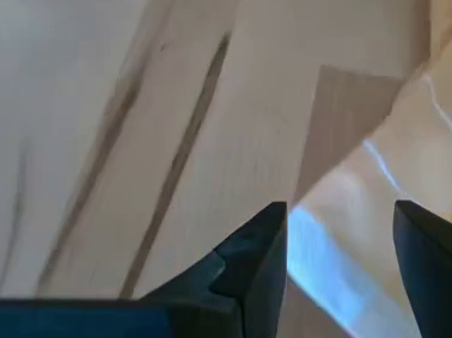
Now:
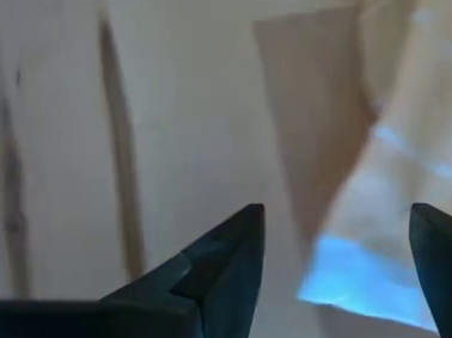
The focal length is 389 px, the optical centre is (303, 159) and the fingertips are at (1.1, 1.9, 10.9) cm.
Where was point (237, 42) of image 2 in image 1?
[304, 76]
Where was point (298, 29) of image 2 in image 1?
[351, 86]
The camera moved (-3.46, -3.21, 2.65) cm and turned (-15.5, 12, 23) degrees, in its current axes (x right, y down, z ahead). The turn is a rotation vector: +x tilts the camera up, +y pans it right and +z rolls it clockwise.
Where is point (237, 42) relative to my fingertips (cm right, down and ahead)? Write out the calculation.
Match in image 1: (304, 76)
Lens distortion: small
With the camera's turn undone = (304, 76) rotated by (15.5, -12, -23) degrees = (159, -21)
Shift in x = 159 − 237 = -78 px
Pixels from centre = 159 − 303 = -144 px
Depth = (focal length × move right − pixels from centre × move ahead) / shift = (389 × (-3.46) − (-144) × 2.65) / (-78) = (-1345.94 − (-381.6)) / (-78) = -964.34 / (-78) = 12.4 cm
Right of the camera = (x − centre x) × depth / focal length = (237 − 303) × 12.4 / 389 = -2.1 cm
Down from the camera = (y − centre y) × depth / focal length = (42 − 159) × 12.4 / 389 = -3.7 cm
Offset = (right, down, depth) − fingertips = (-2.1, -3.7, 12.4) − (1.1, 1.9, 10.9) = (-3.2, -5.6, 1.5) cm
Between the fingers? no
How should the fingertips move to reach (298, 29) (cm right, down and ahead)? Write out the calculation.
Match in image 1: (351, 86)
Lens distortion: small
With the camera's turn undone = (351, 86) rotated by (15.5, -12, -23) degrees = (213, -28)
Shift in x = 213 − 298 = -85 px
Pixels from centre = 213 − 303 = -90 px
Depth = (focal length × move right − pixels from centre × move ahead) / shift = (389 × (-3.46) − (-90) × 2.65) / (-85) = (-1345.94 − (-238.5)) / (-85) = -1107.44 / (-85) = 13.0 cm
Right of the camera = (x − centre x) × depth / focal length = (298 − 303) × 13.0 / 389 = -0.2 cm
Down from the camera = (y − centre y) × depth / focal length = (29 − 159) × 13.0 / 389 = -4.3 cm
Offset = (right, down, depth) − fingertips = (-0.2, -4.3, 13.0) − (1.1, 1.9, 10.9) = (-1.3, -6.2, 2.1) cm
Between the fingers? no
